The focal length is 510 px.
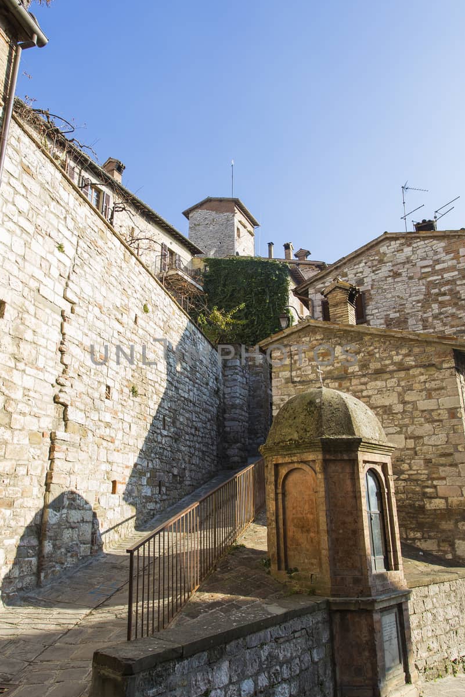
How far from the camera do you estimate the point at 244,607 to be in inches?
219

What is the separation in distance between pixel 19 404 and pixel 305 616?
460cm

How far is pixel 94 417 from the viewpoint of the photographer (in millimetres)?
9119

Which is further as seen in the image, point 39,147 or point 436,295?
point 436,295

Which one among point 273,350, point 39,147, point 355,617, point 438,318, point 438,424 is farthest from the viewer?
point 438,318

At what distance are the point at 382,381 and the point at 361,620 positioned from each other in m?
5.95

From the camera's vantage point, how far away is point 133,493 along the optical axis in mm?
10235

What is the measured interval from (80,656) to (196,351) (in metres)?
11.4

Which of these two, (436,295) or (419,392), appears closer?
(419,392)

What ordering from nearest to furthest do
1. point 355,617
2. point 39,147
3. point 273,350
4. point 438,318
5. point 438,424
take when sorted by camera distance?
1. point 355,617
2. point 39,147
3. point 438,424
4. point 273,350
5. point 438,318

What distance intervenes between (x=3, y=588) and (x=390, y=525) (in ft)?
16.7

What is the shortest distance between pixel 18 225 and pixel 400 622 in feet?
25.1

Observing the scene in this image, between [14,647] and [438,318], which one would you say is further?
[438,318]

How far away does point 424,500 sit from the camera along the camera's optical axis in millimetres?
10176

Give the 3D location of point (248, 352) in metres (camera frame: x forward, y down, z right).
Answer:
(19.64, 0.17, 0.62)

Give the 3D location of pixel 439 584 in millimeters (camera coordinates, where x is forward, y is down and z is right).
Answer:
(8261, 3801, 3325)

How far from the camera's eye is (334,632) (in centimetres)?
611

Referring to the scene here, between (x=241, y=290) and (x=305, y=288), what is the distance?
3.56 meters

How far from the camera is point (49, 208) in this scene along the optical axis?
8419mm

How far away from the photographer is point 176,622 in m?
5.28

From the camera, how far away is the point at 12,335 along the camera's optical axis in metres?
7.08

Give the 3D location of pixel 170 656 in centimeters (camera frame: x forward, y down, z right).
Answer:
(391, 237, -48)

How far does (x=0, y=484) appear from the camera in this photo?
6502 millimetres
